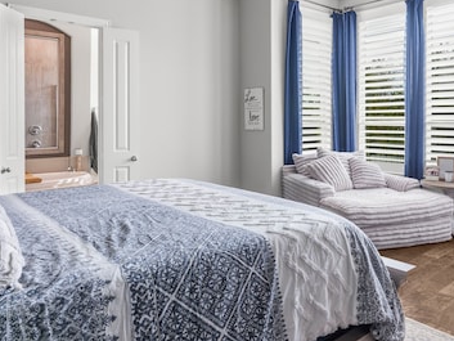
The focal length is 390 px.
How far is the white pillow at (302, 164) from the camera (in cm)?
449.2
